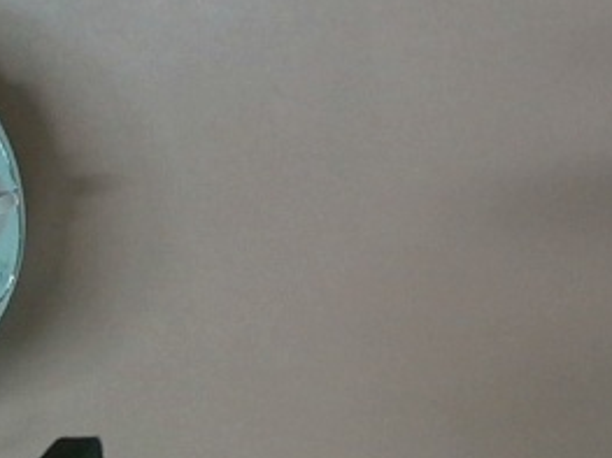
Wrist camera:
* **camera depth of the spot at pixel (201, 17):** 0.525 meters
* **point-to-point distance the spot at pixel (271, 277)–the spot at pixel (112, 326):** 0.104 meters
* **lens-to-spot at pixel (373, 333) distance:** 0.560 meters
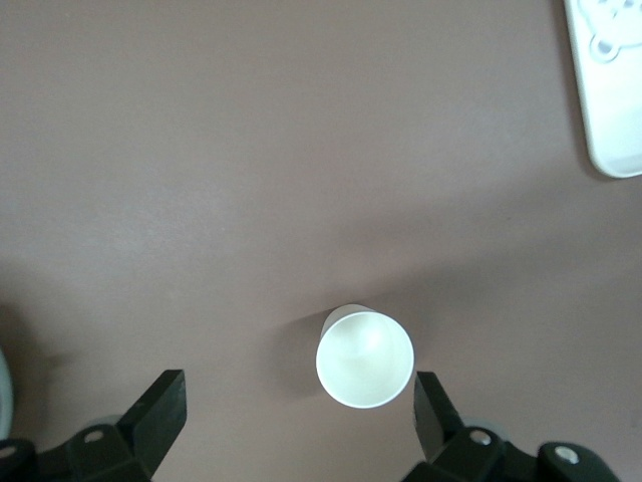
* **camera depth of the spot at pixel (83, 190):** 0.363 meters
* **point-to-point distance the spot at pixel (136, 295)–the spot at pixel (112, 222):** 0.073 meters
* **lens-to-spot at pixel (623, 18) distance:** 0.387 meters
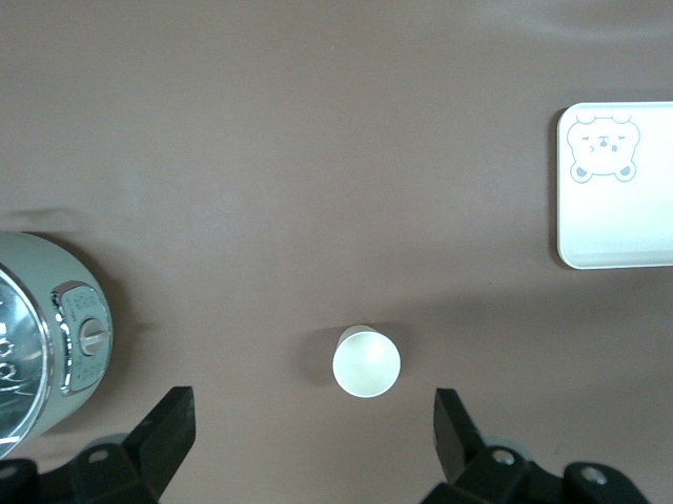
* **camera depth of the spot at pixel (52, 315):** 0.411 meters
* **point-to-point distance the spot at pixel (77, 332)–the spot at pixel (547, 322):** 0.581 meters
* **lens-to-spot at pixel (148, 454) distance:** 0.117 meters
